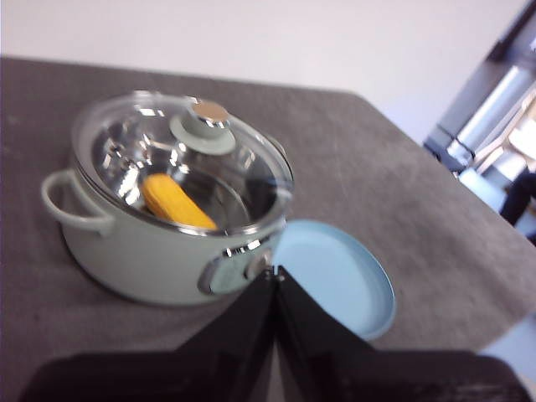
Tell me: does a rightward step of the gripper take it away from the corn?
yep
Is the plate at (330, 264) out of reach for the gripper fingertips if they can only go 70 cm in a straight line?
nope
Horizontally, relative to the plate at (330, 264), is the lid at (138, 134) left or right in the picture?
left
